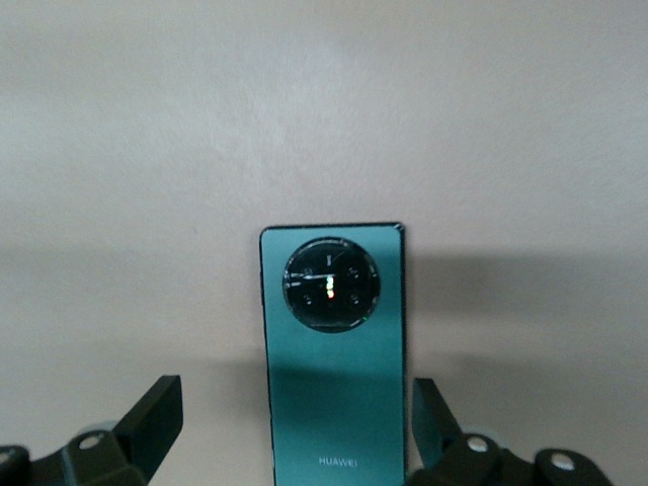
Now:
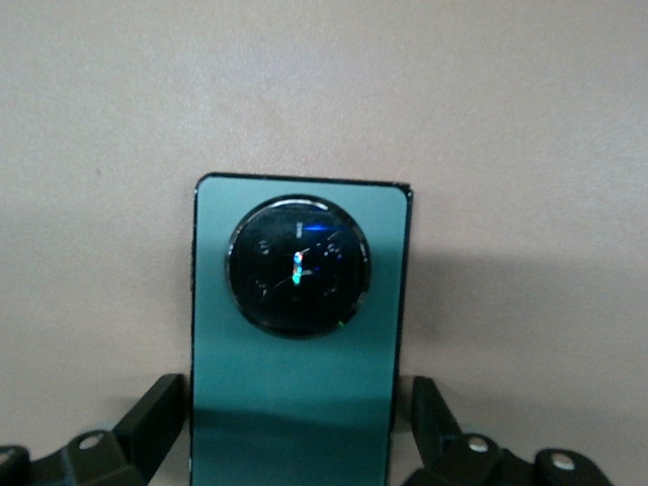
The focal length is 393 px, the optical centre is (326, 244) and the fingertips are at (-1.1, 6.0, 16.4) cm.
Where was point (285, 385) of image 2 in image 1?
[328, 364]
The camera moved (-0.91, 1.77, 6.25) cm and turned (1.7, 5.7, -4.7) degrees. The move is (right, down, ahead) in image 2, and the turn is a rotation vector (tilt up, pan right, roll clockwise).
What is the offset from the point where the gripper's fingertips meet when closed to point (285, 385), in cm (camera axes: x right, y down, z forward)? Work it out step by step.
Same point in image 1: (328, 364)
Lens distortion: small, but the point shifts too little to triangulate reliably
Estimated depth ~ 13.4 cm
Right of the camera = (x - centre x) * depth / focal length = (285 - 326) * 13.4 / 393 = -1.4 cm
Down from the camera = (y - centre y) * depth / focal length = (385 - 244) * 13.4 / 393 = 4.8 cm
From the fingertips = (right, down, depth) - fingertips = (-1.4, 4.8, 13.4) - (-1.1, 6.0, 16.4) = (-0.3, -1.2, -3.0) cm
Between the fingers? maybe
